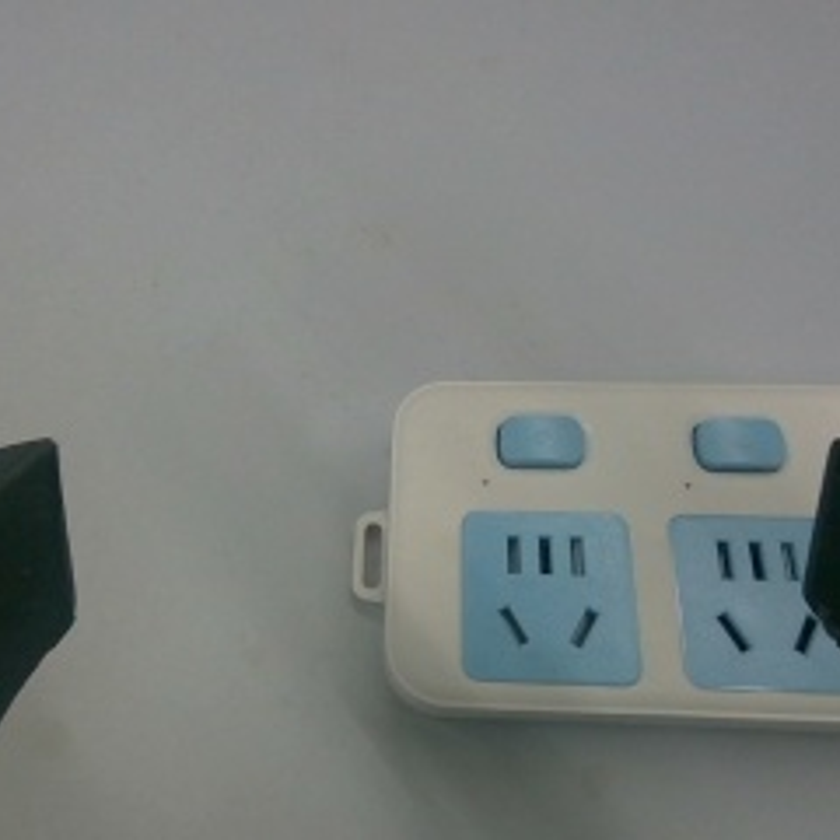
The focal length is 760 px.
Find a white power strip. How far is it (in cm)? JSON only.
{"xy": [589, 533], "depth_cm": 15.7}
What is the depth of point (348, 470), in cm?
19.7
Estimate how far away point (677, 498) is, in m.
0.159
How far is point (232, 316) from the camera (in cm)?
21.9
